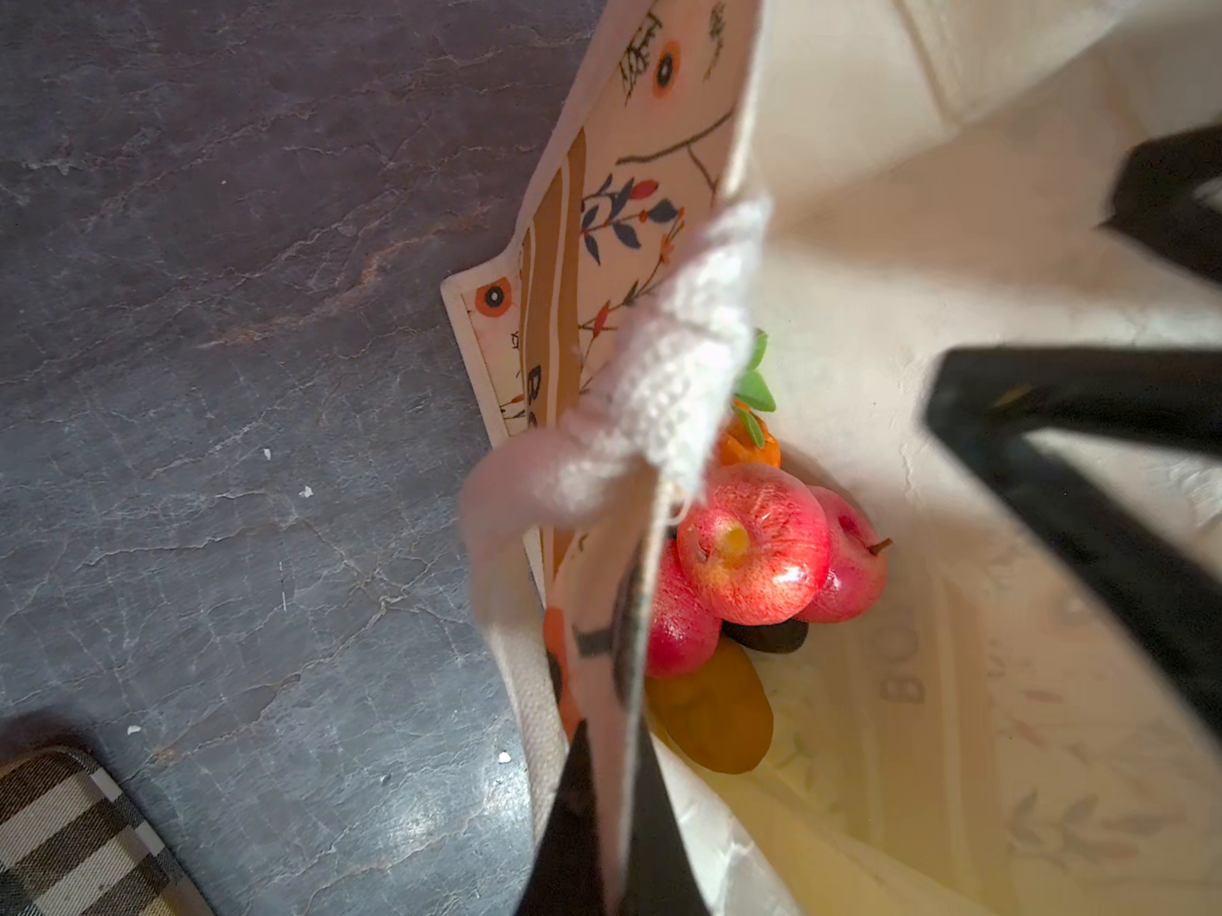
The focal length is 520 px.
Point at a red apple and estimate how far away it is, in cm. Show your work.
Position in the image: (751, 539)
Edges: (715, 613), (796, 479)
Size in the image = √((796 − 715)² + (613 − 479)²) = 157 px
Physical size ≈ 5.8 cm
Depth = focal length × physical size ÷ size in the image = 520 × 5.8 ÷ 157 = 19.2 cm
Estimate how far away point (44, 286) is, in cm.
27.9
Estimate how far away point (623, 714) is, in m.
0.066
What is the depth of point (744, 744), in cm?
26.9
